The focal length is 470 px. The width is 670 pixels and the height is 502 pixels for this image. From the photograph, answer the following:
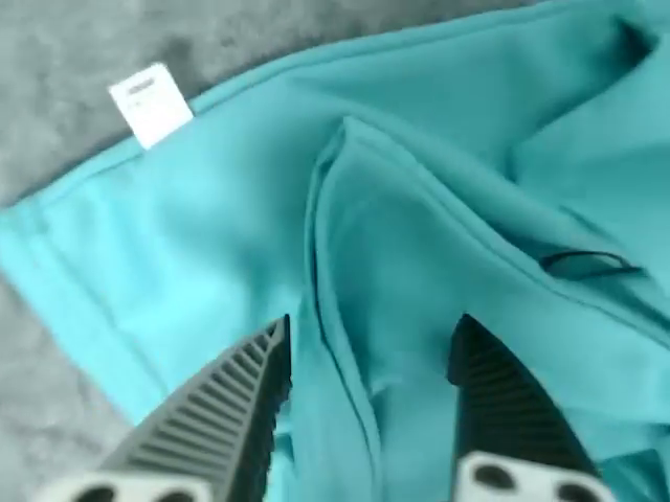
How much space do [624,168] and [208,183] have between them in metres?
0.11

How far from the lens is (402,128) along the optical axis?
12.0cm

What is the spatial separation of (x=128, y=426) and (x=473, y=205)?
0.13m

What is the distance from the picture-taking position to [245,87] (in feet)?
0.40

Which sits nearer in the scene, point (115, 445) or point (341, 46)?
point (341, 46)

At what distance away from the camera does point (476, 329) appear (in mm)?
120

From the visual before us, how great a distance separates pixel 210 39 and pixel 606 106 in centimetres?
10.1

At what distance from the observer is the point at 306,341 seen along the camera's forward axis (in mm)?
131

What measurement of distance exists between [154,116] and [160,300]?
4.9 centimetres

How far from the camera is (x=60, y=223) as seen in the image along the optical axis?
5.13 inches

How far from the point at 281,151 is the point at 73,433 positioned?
0.372ft

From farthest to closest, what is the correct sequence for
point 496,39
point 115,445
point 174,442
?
point 115,445, point 496,39, point 174,442

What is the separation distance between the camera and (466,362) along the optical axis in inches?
4.25

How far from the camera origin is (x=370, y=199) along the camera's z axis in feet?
0.41

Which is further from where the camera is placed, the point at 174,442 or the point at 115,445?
the point at 115,445

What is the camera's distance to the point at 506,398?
95 millimetres

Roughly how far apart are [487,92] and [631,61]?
0.04 meters

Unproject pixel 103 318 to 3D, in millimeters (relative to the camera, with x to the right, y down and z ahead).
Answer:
(-67, 19, 138)

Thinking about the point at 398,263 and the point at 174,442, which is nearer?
the point at 174,442

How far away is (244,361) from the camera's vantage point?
107 millimetres

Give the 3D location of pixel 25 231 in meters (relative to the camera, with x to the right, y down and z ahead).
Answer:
(-0.084, -0.006, 0.130)

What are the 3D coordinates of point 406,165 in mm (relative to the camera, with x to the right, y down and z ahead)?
(19, -22, 121)

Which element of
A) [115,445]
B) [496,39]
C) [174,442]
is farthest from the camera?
[115,445]
